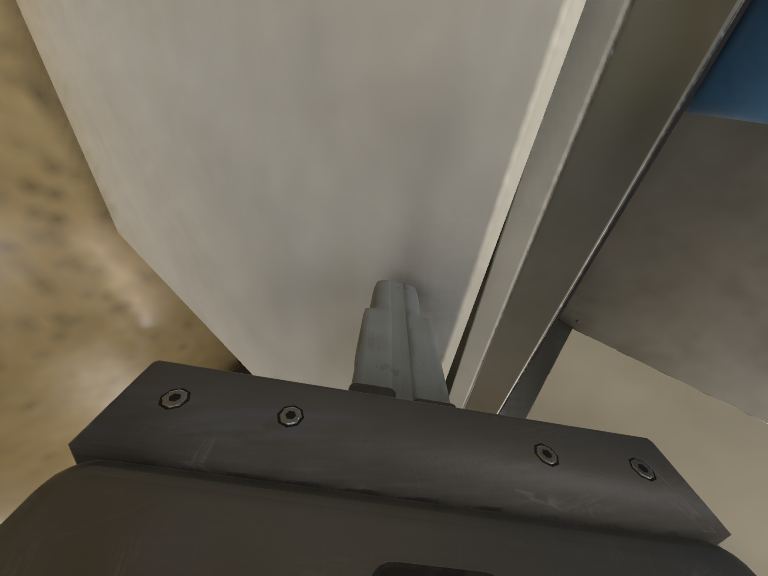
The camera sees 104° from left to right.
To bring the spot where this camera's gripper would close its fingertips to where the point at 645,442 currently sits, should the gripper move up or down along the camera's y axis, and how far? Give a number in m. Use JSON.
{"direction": "down", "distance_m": 0.029}

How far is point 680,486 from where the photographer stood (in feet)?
0.196

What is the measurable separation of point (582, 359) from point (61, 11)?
1028 millimetres

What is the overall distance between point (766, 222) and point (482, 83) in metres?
0.406

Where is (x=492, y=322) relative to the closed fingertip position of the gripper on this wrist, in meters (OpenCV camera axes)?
(0.076, 0.020, 0.070)

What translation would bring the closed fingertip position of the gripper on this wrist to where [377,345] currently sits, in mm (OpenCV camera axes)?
(-6, 13, -53)

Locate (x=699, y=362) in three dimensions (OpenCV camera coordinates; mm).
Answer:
(424, 100, 407)

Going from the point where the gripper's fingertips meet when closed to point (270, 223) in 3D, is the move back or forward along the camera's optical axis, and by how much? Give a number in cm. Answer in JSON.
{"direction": "forward", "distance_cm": 7.4}

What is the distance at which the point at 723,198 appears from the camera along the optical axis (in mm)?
315

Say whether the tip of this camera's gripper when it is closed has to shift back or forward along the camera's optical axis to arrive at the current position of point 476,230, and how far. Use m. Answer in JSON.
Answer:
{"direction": "back", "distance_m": 0.030}

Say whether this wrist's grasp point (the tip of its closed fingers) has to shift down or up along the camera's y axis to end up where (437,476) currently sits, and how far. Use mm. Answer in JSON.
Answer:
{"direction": "down", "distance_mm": 26}

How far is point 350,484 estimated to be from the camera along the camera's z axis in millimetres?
48

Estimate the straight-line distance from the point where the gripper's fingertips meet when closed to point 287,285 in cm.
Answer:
12.7

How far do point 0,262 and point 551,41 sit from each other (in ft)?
3.025

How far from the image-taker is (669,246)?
36.5 centimetres

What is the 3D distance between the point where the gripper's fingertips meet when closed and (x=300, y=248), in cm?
9.3

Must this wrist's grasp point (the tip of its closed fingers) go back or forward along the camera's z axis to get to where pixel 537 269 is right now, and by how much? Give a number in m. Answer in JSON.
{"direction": "forward", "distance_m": 0.026}

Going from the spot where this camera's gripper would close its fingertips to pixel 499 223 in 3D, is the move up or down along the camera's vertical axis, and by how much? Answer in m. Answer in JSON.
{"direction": "up", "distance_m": 0.032}

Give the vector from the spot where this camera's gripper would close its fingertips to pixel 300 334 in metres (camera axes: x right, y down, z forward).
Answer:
(-0.078, 0.036, 0.116)

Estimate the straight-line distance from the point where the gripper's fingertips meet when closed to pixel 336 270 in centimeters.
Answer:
5.8
